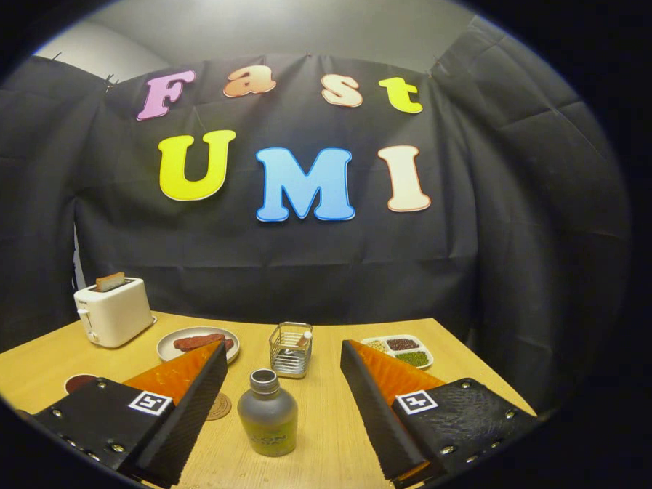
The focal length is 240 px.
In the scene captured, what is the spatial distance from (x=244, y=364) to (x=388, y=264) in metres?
0.584

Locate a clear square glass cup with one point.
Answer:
(291, 349)

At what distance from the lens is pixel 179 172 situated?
2.411 ft

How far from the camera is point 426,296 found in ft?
2.611

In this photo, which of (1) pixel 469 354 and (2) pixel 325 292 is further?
(2) pixel 325 292

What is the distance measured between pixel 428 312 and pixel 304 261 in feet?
1.655

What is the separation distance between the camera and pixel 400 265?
2.635 ft

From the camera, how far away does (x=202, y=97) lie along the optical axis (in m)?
0.744

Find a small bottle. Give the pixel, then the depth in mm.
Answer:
[268,413], 168 mm

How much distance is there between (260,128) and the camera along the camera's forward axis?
2.534 ft

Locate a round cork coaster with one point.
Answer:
[218,406]

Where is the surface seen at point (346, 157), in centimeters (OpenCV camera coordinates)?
(8.2, -35.7, 80.4)

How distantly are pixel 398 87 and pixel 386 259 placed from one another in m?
0.931

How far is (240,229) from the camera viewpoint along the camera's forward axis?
76.5cm

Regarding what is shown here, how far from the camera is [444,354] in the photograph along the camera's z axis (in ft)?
1.476

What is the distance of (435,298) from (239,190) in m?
0.830

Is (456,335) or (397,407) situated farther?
(456,335)

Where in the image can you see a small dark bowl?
[78, 381]

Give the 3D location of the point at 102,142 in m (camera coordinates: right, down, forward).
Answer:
(-1.063, -0.616, 0.668)

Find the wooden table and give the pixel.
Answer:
(35,376)

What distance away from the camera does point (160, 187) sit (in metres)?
0.726

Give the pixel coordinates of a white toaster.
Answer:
(113, 311)

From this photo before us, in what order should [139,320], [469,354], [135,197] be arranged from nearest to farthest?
[469,354] → [139,320] → [135,197]
